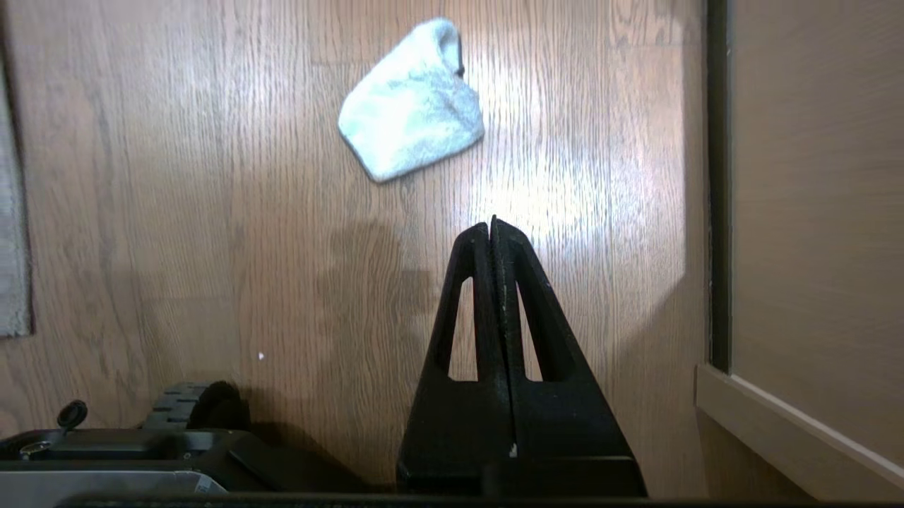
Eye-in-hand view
The real width of the cloth is roughly 164 mm.
In this image, the depth of the cloth is roughly 531 mm.
The wheel lies at roughly 500 mm from the camera.
